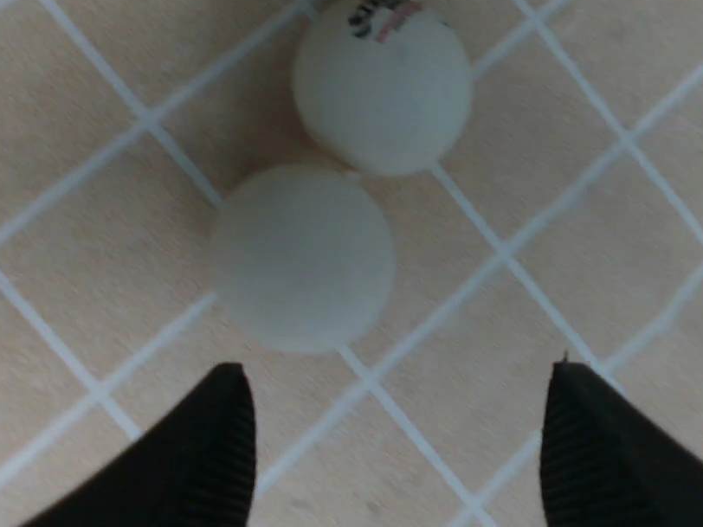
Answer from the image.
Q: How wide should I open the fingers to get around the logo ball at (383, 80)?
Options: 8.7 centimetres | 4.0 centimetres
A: 4.0 centimetres
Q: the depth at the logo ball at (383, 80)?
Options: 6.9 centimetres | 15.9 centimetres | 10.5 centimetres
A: 15.9 centimetres
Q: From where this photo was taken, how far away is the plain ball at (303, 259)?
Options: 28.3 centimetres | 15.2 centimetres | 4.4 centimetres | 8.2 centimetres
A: 15.2 centimetres
